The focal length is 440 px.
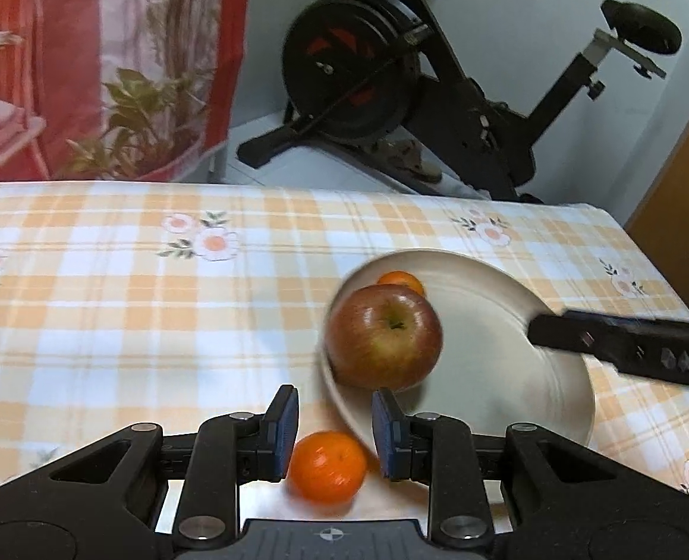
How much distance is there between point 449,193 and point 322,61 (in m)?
0.594

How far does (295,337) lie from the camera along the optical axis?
0.288 metres

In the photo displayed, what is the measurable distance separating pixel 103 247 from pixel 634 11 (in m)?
1.035

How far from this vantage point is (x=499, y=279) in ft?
1.120

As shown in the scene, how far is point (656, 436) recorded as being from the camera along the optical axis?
28.9 cm

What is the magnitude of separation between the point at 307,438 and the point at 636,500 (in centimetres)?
17.1

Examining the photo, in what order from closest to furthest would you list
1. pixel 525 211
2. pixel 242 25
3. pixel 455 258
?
pixel 455 258, pixel 525 211, pixel 242 25

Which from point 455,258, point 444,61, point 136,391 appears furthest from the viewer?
point 444,61

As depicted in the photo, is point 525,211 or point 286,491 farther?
point 525,211

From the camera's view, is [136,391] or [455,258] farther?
[455,258]

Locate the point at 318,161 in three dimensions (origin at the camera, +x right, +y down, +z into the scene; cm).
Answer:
(-8.2, -38.5, 140.8)

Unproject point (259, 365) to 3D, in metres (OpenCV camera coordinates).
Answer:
(-0.052, 0.052, 0.265)

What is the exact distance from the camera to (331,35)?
1178 millimetres

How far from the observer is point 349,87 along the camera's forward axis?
123.7 centimetres

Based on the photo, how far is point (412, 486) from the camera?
0.755 feet

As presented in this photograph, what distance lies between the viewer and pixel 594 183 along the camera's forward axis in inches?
49.36

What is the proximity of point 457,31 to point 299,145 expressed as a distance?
0.655 meters

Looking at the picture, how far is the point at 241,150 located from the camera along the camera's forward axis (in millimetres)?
1305

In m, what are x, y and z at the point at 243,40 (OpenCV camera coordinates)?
(-0.210, -0.508, 0.827)

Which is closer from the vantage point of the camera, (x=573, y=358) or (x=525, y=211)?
(x=573, y=358)

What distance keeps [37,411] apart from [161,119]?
0.664 metres

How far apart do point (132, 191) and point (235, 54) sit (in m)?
0.620

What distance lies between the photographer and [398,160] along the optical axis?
56.15 inches
